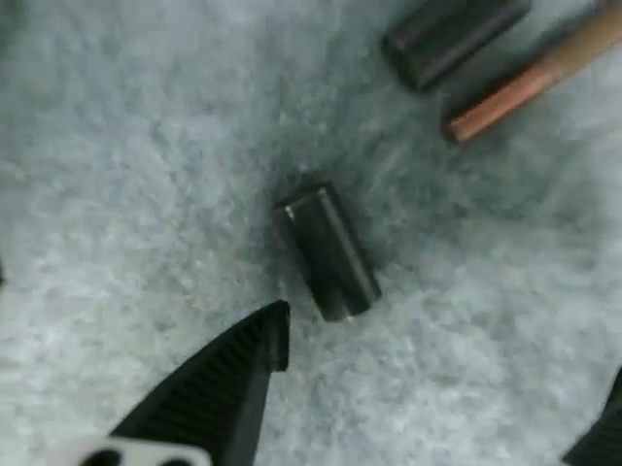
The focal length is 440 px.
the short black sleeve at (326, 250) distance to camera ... 11.3 centimetres
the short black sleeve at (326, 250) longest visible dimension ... 3.7 centimetres
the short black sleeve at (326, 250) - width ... 1.8 centimetres
